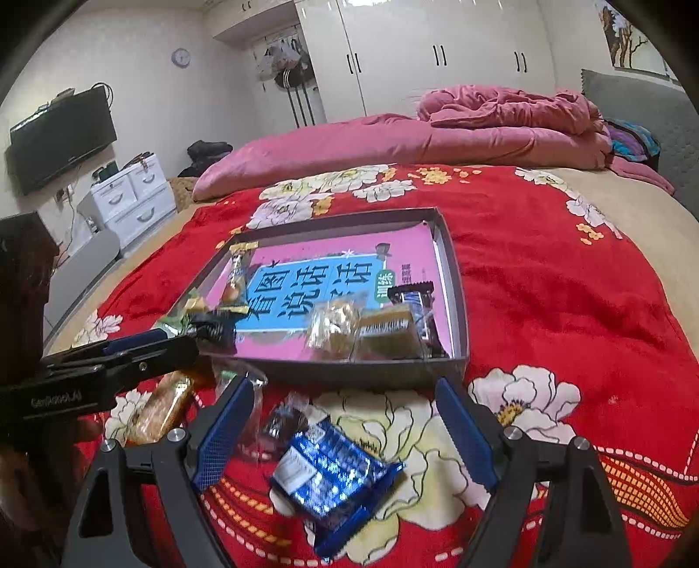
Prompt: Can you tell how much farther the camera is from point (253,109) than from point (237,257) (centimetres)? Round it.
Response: 216

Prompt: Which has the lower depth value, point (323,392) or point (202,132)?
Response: point (323,392)

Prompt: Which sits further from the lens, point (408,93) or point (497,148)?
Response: point (408,93)

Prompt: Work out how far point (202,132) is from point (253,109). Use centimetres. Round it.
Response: 99

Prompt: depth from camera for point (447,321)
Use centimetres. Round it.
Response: 21

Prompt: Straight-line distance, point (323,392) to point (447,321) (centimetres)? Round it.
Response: 11

